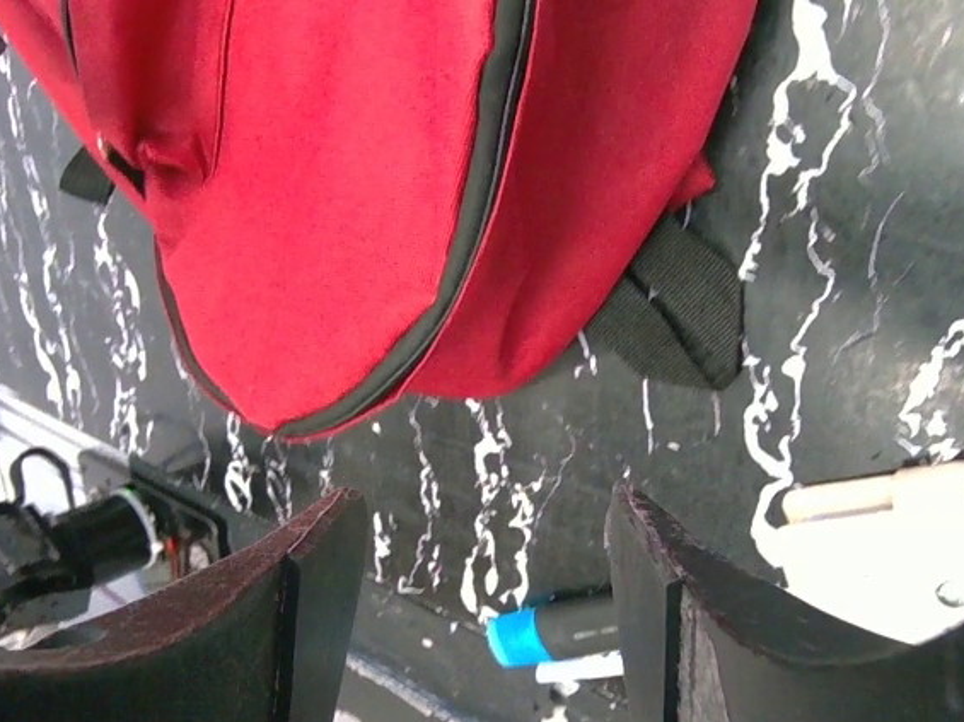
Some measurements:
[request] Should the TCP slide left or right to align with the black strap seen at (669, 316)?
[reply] right
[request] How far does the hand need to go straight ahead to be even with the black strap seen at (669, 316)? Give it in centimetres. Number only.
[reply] 12.1
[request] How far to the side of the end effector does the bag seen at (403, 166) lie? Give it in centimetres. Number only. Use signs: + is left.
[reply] 2.6
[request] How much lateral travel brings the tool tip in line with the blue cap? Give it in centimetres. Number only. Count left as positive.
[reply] -0.4
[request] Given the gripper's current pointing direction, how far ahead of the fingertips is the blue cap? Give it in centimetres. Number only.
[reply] 6.3
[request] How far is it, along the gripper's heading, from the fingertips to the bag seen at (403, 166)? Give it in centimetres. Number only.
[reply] 11.1
